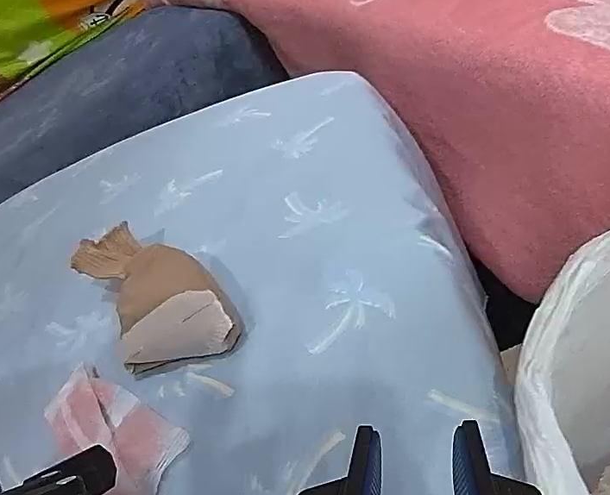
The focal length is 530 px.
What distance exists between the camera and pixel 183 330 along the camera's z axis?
263mm

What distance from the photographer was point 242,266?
1.026 ft

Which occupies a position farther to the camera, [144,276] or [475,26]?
[475,26]

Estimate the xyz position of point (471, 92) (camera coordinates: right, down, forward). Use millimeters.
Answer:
(123, -122, 387)

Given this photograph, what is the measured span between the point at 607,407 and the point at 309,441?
0.700 feet

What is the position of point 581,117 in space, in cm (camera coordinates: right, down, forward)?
(17.4, -9.0, 30.7)

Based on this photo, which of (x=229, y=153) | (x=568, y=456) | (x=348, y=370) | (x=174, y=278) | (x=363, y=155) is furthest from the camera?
(x=229, y=153)

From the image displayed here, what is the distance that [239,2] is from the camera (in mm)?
691

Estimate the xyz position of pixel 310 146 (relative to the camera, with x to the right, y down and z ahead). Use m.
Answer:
(0.002, -0.074, 0.386)

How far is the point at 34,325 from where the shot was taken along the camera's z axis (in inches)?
13.58

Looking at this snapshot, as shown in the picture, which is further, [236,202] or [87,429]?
[236,202]

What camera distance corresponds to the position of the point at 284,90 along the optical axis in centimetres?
46.9

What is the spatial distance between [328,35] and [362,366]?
0.406 m

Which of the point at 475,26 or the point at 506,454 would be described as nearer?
the point at 506,454

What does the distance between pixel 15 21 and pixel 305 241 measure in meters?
0.883

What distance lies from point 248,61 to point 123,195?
41.9 cm

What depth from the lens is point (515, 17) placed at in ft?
1.159

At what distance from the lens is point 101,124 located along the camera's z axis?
693mm

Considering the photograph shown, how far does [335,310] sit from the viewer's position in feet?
0.875

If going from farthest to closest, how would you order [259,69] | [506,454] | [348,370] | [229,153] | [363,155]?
[259,69] → [229,153] → [363,155] → [348,370] → [506,454]

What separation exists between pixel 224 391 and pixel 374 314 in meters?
0.082

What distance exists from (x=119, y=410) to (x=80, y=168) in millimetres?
312

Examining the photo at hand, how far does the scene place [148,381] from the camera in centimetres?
27.4
